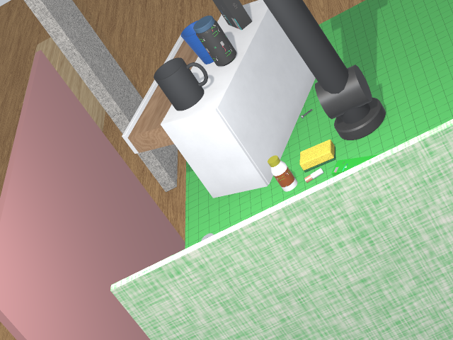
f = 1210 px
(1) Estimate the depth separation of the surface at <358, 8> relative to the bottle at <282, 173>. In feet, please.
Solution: 1.9 feet
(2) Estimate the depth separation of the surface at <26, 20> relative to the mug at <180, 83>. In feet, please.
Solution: 13.7 feet
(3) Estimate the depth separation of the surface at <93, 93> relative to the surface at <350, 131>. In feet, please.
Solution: 4.6 feet
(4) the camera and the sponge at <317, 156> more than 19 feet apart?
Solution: No
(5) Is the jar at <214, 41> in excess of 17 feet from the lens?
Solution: No
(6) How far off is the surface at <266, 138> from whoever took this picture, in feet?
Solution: 10.4 feet
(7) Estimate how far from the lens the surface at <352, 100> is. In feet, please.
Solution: 9.9 feet
